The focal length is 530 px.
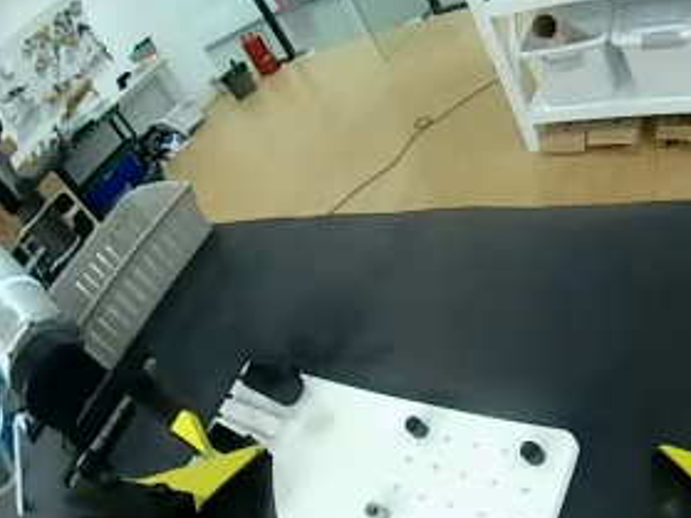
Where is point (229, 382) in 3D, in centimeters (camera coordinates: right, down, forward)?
(-11.2, 11.2, 47.4)

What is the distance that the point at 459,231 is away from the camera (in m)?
0.44

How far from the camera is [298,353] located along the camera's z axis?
1.467ft

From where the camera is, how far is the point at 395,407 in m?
0.34

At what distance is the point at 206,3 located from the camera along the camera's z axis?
4372 millimetres

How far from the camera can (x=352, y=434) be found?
0.34m

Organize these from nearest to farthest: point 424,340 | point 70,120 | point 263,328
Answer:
1. point 424,340
2. point 263,328
3. point 70,120

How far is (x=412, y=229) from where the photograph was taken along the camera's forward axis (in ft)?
1.57

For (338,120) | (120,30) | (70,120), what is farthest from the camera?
(120,30)

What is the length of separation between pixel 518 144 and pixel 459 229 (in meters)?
1.54

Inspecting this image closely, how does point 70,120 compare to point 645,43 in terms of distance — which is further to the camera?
point 70,120

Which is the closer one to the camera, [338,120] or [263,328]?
[263,328]

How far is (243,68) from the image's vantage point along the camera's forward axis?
14.482 feet

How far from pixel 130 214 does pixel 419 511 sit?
2.476 ft

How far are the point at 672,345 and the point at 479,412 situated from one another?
0.413 ft

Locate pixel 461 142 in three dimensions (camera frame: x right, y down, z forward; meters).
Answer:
(0.456, -0.473, 2.043)

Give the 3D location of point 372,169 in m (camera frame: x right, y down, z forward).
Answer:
(0.112, -0.386, 2.264)

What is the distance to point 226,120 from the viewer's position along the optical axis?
13.652 ft

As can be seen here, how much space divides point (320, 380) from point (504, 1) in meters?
1.37

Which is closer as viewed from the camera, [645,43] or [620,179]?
[645,43]

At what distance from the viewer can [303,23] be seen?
4.17 m

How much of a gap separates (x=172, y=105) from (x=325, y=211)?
309.4cm

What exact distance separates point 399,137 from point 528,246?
2.04m
